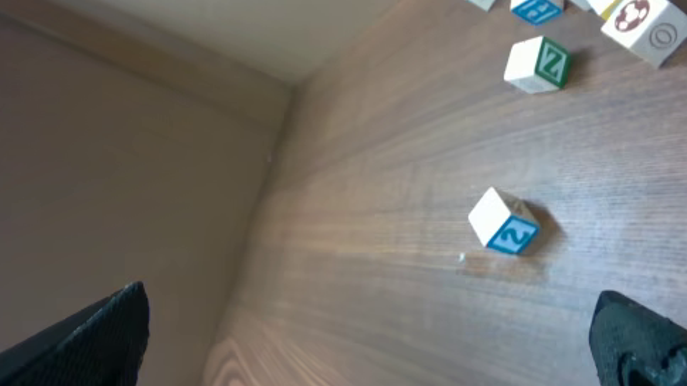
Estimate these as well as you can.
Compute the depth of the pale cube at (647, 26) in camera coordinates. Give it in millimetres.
254
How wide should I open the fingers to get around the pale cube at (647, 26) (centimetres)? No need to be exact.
4
